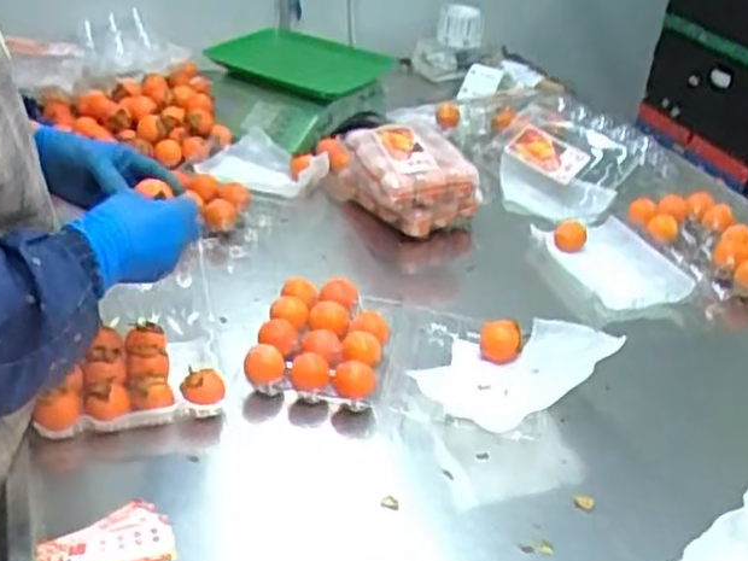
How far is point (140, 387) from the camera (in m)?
0.836
